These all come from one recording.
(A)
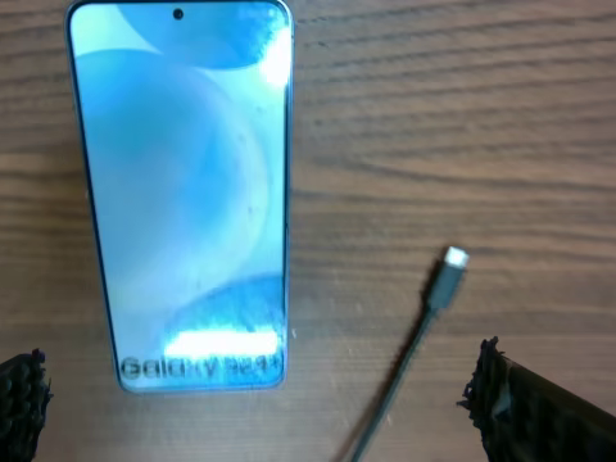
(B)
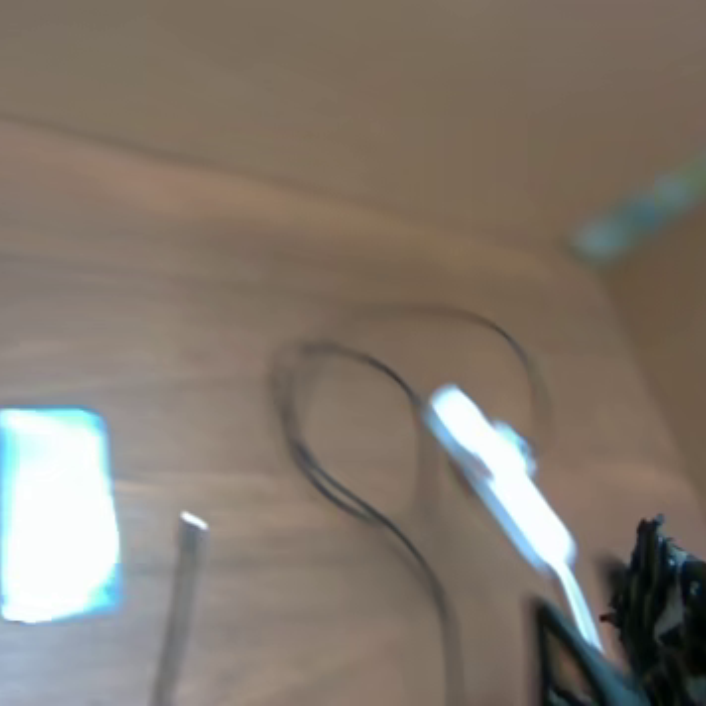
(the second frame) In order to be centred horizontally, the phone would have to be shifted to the right.
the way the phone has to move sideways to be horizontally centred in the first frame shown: right.
